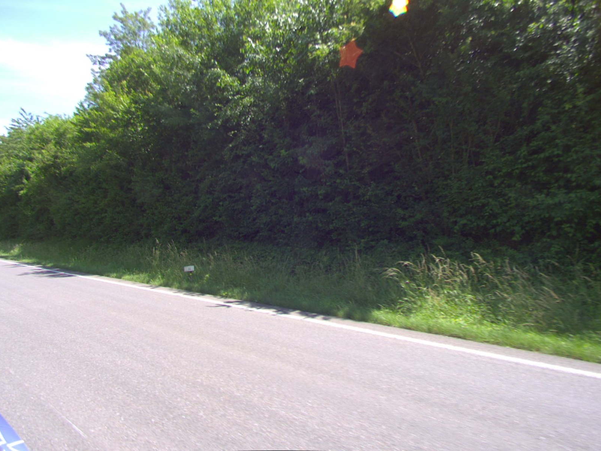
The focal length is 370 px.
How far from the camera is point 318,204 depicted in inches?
458

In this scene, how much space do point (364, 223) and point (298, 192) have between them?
3.23 metres

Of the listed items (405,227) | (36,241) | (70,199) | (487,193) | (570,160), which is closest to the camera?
(570,160)

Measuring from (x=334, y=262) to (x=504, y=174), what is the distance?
492 cm

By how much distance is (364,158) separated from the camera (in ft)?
37.7

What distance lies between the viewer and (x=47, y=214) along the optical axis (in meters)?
30.4

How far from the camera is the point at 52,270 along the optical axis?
15059 millimetres

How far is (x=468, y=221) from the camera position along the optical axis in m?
9.56

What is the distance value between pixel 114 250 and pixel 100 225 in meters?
3.50

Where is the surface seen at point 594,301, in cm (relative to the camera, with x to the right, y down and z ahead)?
(447, 113, 594)

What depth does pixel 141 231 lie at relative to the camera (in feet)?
65.4

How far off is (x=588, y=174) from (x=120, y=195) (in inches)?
784

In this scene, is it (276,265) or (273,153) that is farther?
(273,153)

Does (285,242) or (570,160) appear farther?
(285,242)

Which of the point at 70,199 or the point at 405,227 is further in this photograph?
the point at 70,199

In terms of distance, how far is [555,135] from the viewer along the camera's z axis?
1007 cm

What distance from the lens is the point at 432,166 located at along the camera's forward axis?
10344 mm

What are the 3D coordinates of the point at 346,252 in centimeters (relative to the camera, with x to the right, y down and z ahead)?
(142, 84, 1190)

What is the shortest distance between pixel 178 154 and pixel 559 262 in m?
14.8

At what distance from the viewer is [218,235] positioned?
1602cm

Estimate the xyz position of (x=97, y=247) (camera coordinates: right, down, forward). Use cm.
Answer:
(-1297, 135, 2331)

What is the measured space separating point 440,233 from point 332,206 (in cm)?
312

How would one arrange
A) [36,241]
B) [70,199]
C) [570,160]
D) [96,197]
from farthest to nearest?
1. [36,241]
2. [70,199]
3. [96,197]
4. [570,160]
